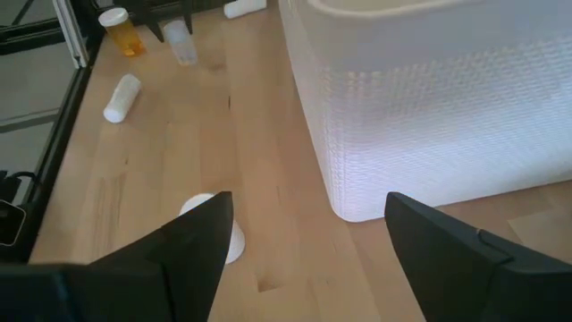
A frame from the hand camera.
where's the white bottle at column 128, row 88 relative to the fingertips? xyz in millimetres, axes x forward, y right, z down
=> (311, -240, -125)
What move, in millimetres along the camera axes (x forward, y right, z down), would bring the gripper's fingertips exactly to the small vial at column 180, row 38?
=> (333, -172, -208)
